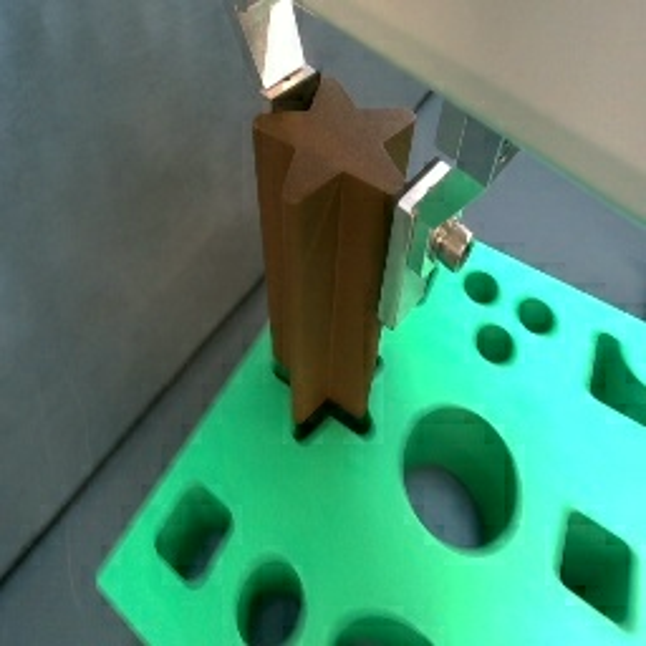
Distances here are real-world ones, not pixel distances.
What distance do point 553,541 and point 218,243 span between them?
0.771 feet

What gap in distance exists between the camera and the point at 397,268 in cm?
11.6

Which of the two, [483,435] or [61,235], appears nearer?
[483,435]

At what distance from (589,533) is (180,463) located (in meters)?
0.183

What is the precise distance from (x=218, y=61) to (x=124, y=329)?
15.9 centimetres

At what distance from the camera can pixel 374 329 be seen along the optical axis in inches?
5.54

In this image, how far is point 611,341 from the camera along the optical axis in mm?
217

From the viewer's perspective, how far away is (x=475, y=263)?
0.801 ft

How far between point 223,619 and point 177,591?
0.020 meters

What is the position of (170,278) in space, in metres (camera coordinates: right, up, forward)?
(-0.095, 0.023, 0.259)

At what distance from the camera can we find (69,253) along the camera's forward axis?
0.222 metres

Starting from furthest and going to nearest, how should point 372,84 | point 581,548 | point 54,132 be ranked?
point 372,84, point 54,132, point 581,548

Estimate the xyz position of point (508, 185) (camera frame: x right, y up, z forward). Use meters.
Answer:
(0.184, 0.100, 0.374)

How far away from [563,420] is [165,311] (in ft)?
0.760

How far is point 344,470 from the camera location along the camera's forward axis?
0.589 feet

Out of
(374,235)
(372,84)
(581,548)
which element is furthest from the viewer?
(372,84)

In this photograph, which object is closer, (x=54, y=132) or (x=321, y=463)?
(x=321, y=463)

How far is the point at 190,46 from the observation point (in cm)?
27.1

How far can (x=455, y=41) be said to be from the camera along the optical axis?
69 millimetres

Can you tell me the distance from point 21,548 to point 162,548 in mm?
97

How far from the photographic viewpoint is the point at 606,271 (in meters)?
0.314

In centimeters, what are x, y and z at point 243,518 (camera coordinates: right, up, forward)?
(-3.1, -6.2, 16.9)

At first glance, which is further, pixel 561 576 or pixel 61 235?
pixel 61 235
